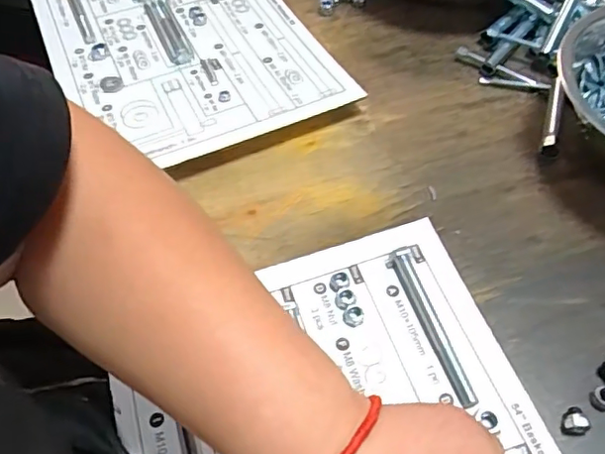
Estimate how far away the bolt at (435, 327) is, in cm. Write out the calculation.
Edge pixels: (397, 250), (466, 408)
Actual size ~ 11.2 cm
Apparent size = sqrt((466 - 397)**2 + (408 - 250)**2) = 172 px
Focal length ~ 570 px
Depth = focal length * actual size / apparent size = 570 * 11.2 / 172 = 37.1 cm
